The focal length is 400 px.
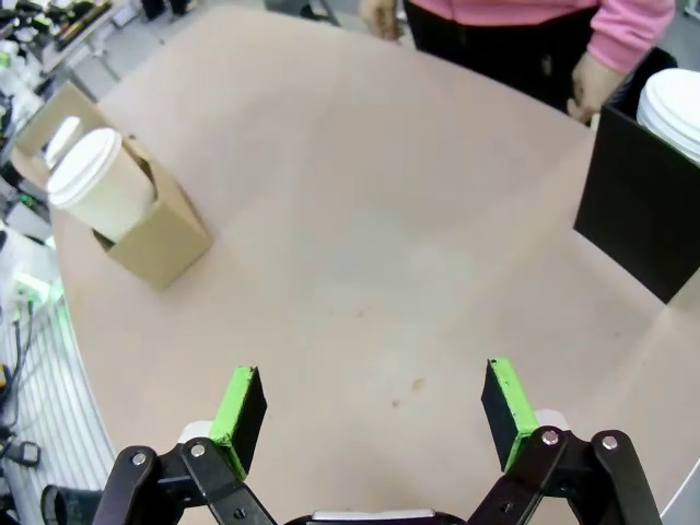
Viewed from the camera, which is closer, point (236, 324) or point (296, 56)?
point (236, 324)

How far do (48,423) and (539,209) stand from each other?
2.847ft

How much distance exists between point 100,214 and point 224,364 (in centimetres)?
18.4

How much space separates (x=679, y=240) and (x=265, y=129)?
470 millimetres

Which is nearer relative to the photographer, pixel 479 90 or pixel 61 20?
pixel 479 90

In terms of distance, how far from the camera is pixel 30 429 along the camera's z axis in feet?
1.91

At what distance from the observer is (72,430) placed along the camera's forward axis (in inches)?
21.76

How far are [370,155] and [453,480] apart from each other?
32.0 cm

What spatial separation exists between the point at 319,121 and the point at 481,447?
0.39 meters

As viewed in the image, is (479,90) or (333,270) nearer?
(333,270)

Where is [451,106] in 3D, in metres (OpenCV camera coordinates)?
(0.113, -0.185, 0.413)

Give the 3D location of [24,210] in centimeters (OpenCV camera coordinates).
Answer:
(-194.5, -36.4, 179.4)

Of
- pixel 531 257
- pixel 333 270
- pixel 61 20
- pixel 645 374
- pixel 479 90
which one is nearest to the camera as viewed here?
pixel 645 374

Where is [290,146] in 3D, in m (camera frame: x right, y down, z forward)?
(-0.072, -0.150, 0.459)

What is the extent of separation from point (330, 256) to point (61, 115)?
320 millimetres

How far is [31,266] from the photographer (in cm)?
67.3

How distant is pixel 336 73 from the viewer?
503 mm

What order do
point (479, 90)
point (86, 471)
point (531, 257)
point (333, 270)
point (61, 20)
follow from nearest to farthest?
point (531, 257) < point (333, 270) < point (479, 90) < point (86, 471) < point (61, 20)

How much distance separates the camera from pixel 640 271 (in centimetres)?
26.1

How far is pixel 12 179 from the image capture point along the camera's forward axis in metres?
1.63

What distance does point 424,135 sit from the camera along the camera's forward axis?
0.40 meters

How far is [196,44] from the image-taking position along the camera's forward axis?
73.1 centimetres

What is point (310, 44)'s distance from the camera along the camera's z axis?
567mm
